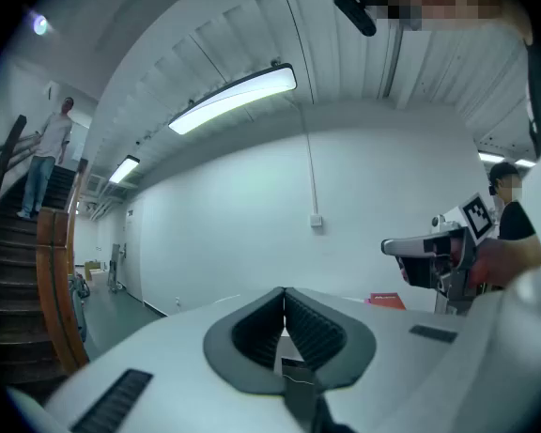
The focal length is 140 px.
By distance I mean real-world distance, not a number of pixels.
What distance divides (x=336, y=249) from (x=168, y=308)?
2.34m

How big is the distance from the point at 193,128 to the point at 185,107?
0.41 m

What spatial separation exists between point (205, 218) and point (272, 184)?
2.783 feet

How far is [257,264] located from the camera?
1.21 m

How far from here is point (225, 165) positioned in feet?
5.02

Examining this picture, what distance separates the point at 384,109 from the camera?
982 millimetres

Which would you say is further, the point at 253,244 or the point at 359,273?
the point at 253,244

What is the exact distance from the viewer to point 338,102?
1167 mm

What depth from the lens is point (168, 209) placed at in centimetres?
182.7

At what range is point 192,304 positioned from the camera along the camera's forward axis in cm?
143.3

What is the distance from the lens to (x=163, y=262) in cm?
172.2

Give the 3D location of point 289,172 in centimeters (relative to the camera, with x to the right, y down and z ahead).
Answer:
(17.1, -39.9, 123.7)

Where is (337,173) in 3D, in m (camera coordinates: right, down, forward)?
(0.556, -0.365, 1.083)

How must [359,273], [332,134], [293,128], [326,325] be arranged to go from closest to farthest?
[326,325] < [359,273] < [332,134] < [293,128]

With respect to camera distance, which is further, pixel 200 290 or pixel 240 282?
pixel 200 290

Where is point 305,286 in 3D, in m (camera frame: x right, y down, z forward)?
(0.277, 0.564, 1.035)

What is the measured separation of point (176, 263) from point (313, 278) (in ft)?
5.49

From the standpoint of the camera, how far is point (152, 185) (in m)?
2.17

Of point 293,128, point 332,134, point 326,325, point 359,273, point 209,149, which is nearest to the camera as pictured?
point 326,325

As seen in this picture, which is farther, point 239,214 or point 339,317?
point 239,214

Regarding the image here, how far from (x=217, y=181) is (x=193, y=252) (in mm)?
853

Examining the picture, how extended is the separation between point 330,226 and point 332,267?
0.32 metres

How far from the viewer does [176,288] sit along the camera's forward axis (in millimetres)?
1566
